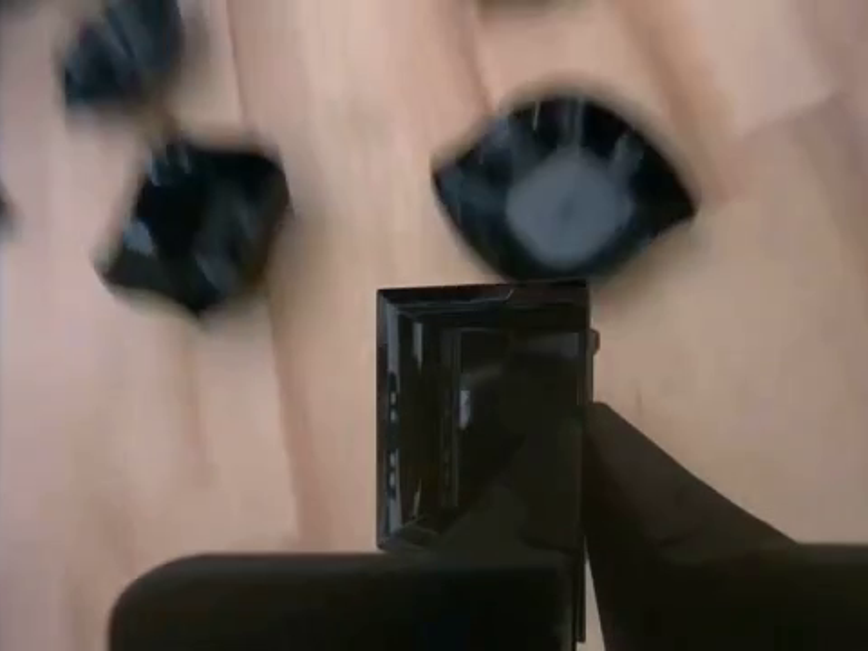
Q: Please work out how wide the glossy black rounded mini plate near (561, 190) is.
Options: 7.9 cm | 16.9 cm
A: 7.9 cm
